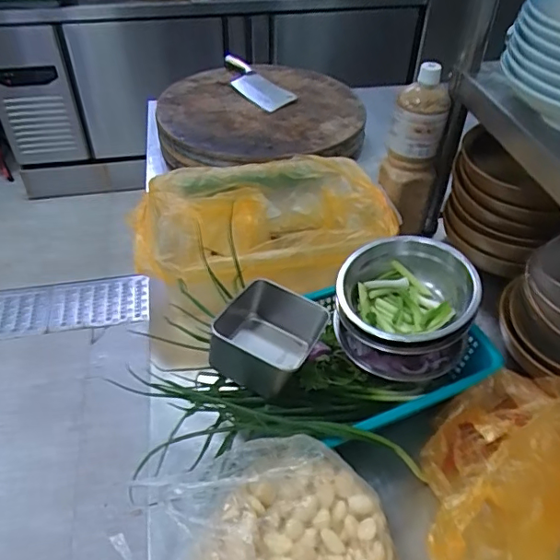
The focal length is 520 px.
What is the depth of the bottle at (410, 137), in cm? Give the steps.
Opposite edges: (441, 64), (401, 231)
Real span ≈ 28.4 cm
Span in pixels = √((441 − 401)² + (231 − 64)²) = 172 px
Distance = focal length × real span / span in pixels = 520 × 28.4 / 172 = 85.9 cm
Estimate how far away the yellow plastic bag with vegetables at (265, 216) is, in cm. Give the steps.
Opposite edges: (132, 223), (400, 223)
Real span ≈ 43.2 cm
Span in pixels = 400 − 132 = 268 px
Distance = focal length × real span / span in pixels = 520 × 43.2 / 268 = 83.8 cm
